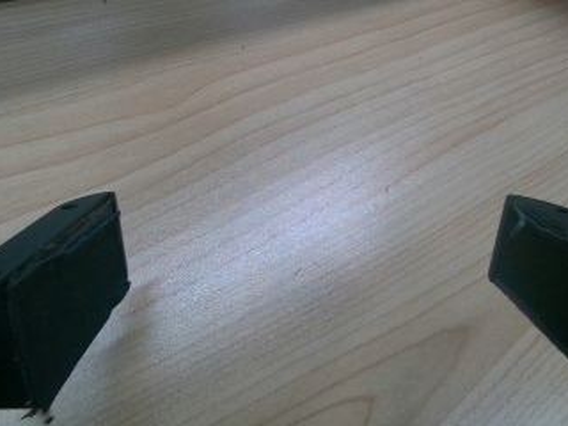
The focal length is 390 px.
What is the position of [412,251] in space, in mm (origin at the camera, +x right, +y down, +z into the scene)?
(46, 14, 138)

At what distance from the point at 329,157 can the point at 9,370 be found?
0.392 feet

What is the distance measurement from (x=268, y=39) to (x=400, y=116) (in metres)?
0.069

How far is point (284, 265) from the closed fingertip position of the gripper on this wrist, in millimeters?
19

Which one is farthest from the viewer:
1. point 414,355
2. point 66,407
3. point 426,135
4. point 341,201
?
point 426,135

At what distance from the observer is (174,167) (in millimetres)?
137

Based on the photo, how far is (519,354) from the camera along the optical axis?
0.412ft

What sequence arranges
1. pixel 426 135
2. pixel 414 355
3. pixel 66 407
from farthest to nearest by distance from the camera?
pixel 426 135, pixel 414 355, pixel 66 407

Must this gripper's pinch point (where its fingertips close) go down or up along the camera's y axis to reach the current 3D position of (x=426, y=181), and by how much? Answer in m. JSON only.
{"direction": "up", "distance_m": 0.020}

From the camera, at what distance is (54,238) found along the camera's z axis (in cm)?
6.8

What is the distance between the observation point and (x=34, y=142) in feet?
0.435

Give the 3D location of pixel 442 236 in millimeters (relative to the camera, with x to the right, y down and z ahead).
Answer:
(59, 9, 142)

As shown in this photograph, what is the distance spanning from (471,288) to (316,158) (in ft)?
0.239

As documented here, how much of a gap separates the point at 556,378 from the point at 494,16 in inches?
7.63

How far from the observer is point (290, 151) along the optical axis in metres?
0.149

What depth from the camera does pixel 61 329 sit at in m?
0.068

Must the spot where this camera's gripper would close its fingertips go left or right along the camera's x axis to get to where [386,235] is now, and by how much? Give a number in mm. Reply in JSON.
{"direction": "right", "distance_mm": 27}

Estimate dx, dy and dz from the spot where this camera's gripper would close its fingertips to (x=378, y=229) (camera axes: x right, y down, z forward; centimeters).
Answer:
(2.5, -0.1, 2.6)

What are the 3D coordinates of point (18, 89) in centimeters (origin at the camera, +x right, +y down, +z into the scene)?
(-9.8, -4.6, 14.2)

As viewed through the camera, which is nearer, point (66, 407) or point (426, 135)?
point (66, 407)

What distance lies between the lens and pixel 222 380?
0.354ft

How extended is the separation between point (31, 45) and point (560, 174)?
228mm

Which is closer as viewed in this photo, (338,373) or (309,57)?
(338,373)

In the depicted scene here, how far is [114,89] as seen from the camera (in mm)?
149

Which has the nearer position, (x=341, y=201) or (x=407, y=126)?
(x=341, y=201)

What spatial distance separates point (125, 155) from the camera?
137 millimetres
